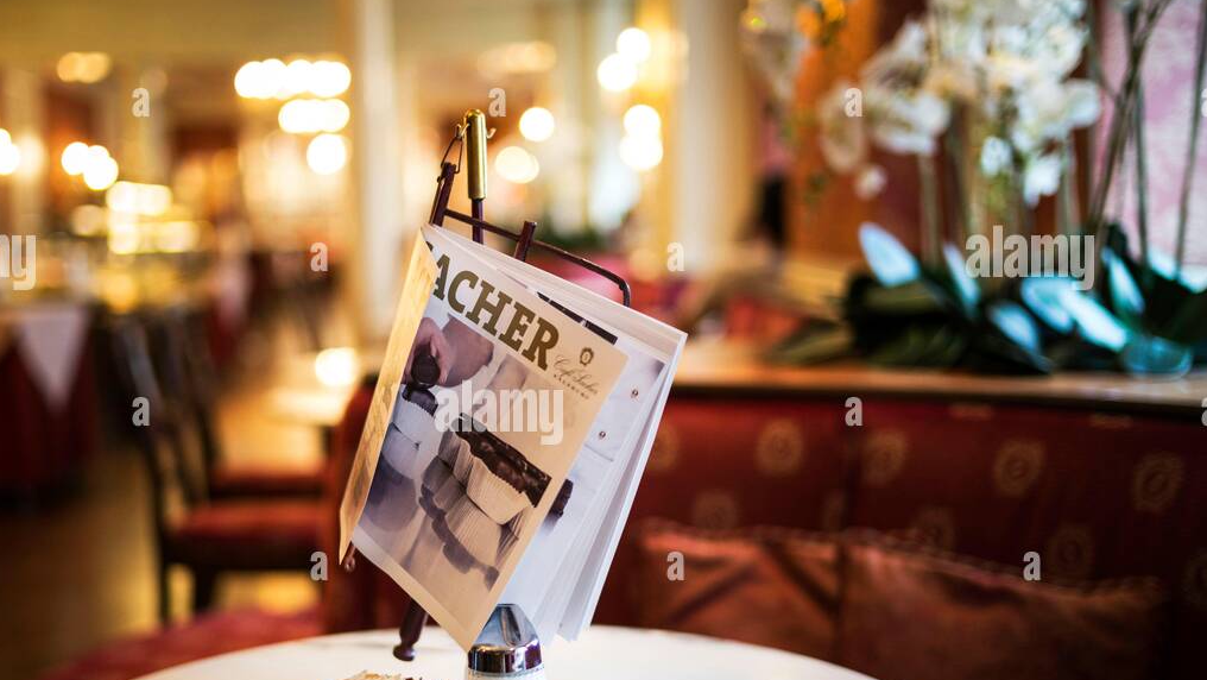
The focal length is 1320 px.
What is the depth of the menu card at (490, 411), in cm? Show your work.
Endpoints: (575, 282), (455, 643)
True span ≈ 31.5 cm
Apparent span = √((575 − 455)² + (643 − 282)²) = 380 px
Distance from the camera = focal length × true span / apparent span = 1320 × 31.5 / 380 = 109.4 cm
